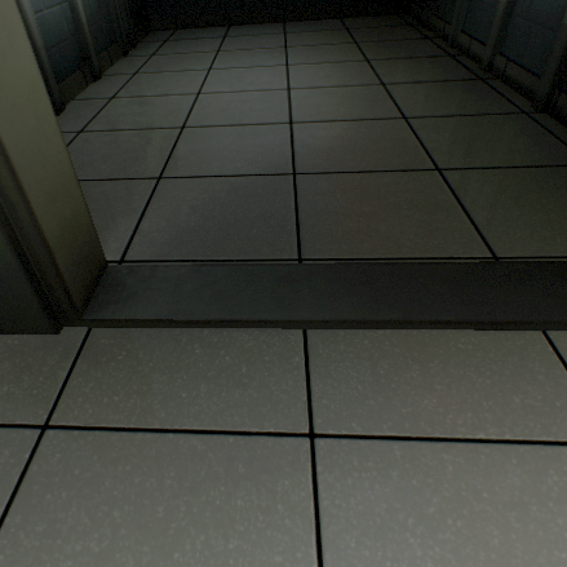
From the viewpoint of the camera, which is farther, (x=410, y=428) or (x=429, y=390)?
(x=429, y=390)

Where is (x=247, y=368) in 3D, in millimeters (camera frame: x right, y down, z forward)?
(-79, 175, 861)

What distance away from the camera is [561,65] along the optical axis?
174 centimetres

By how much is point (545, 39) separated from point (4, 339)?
92.7 inches

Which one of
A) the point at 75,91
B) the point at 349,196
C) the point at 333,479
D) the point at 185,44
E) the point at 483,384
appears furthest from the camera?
the point at 185,44

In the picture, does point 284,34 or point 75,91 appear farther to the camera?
point 284,34

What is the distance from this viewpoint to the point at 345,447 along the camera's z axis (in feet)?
2.44

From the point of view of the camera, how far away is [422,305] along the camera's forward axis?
3.16ft

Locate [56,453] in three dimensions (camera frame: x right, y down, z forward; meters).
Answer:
(-0.41, 0.31, 0.71)

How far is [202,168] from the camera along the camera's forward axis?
1.55m

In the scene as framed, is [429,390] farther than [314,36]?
No

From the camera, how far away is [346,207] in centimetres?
133

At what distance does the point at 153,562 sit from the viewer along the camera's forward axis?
0.60 meters

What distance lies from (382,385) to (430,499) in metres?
0.21

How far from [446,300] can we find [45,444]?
2.87 feet

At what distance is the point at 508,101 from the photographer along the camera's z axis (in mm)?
1999

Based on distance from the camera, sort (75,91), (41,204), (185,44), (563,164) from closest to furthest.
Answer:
(41,204) → (563,164) → (75,91) → (185,44)

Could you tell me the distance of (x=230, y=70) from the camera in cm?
258

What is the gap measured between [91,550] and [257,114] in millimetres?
1836

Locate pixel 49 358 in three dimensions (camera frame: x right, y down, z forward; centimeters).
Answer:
(-52, 17, 87)

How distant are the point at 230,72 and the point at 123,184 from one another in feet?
4.78

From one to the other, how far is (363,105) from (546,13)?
82cm

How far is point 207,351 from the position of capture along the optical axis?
2.92ft
